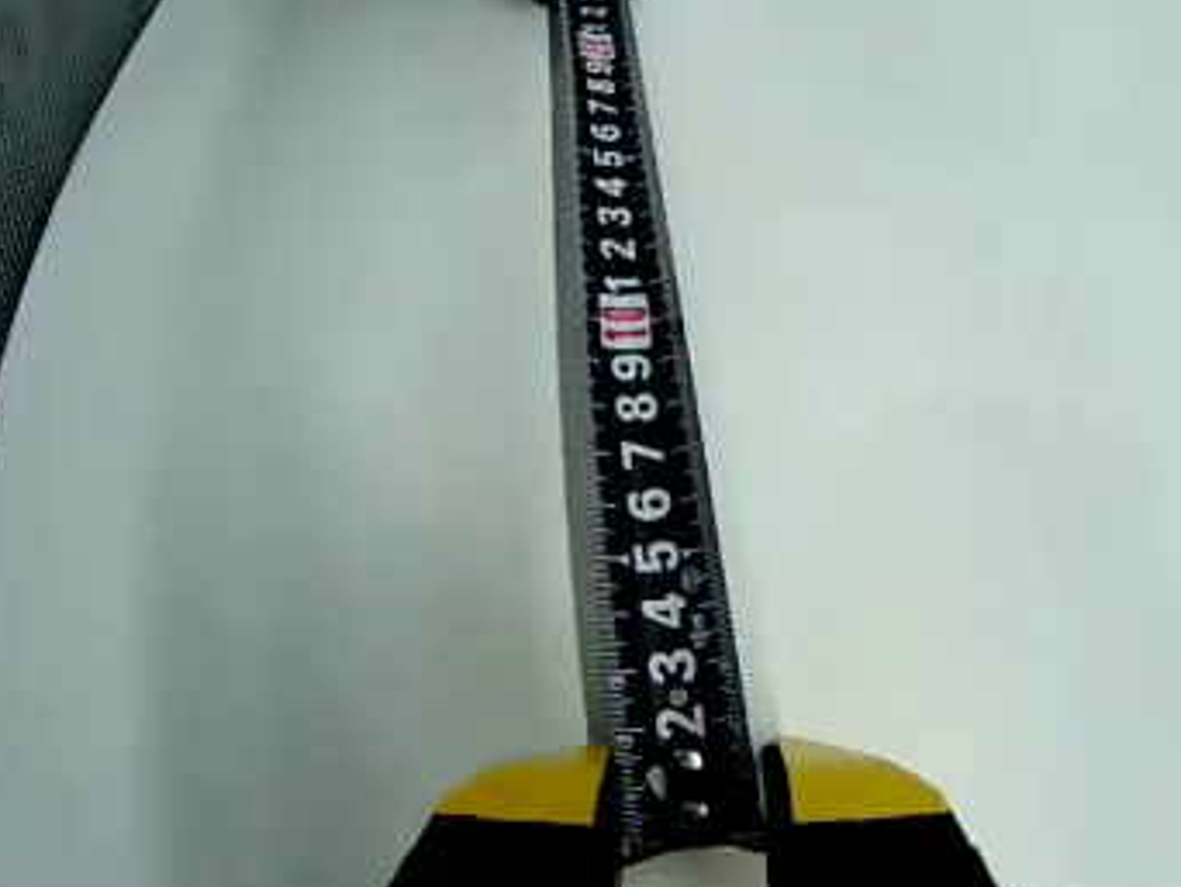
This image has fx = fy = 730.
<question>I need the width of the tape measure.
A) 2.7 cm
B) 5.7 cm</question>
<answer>A</answer>
